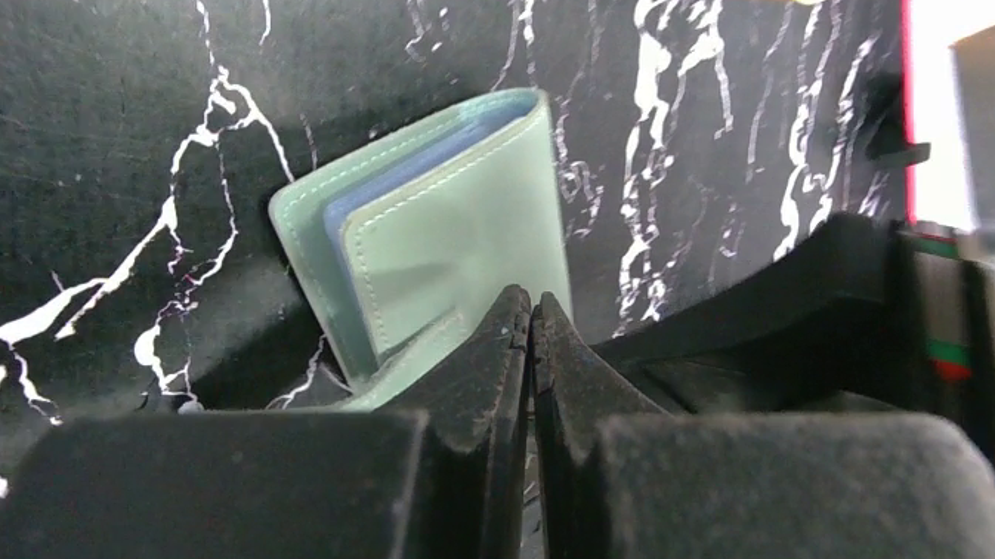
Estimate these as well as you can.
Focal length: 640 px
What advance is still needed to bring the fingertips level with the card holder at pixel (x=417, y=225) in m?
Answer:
Roughly 0.016 m.
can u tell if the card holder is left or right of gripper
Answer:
Left.
